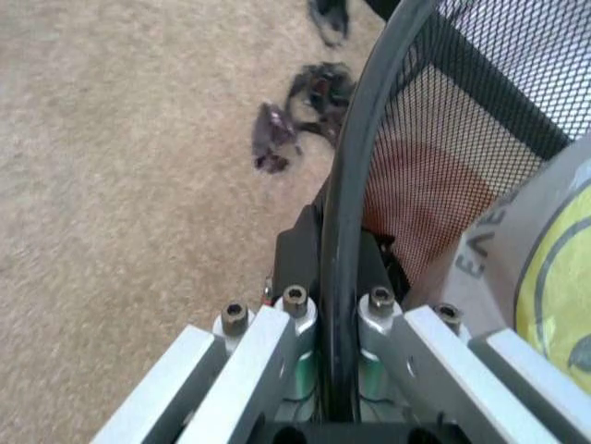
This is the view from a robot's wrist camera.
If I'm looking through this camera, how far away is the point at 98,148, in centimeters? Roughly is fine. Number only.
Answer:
29
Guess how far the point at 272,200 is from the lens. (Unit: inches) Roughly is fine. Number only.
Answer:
13
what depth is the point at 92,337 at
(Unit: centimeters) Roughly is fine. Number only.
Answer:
26
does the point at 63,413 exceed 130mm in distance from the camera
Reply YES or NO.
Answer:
YES
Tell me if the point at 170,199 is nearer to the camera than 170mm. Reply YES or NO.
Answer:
NO
